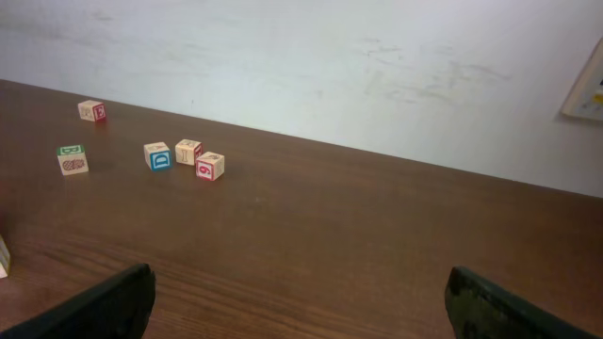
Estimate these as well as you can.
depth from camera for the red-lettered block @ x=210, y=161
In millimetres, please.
447 millimetres.
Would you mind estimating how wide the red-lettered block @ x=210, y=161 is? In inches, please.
1.6 inches.
